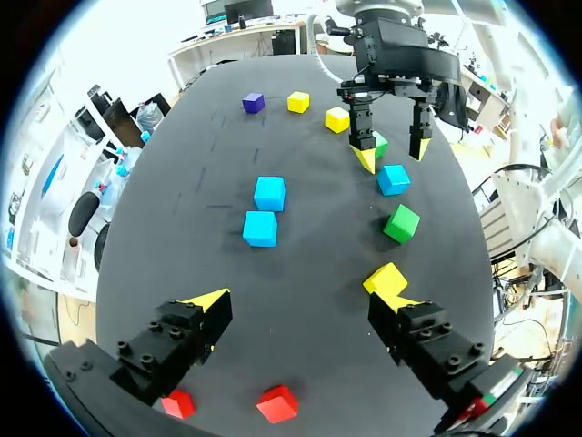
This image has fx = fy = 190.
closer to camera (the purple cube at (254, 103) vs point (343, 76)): purple cube at (254, 103)
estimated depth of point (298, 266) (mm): 206
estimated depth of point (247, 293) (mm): 194
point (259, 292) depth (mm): 194
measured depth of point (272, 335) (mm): 175
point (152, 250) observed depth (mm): 214
